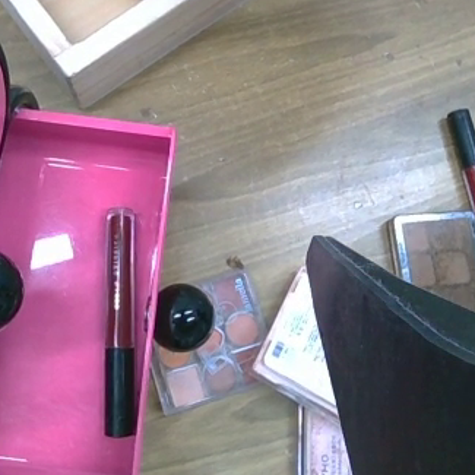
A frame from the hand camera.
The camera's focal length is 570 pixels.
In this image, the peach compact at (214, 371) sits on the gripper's right.
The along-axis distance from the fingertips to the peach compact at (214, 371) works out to 4 centimeters.
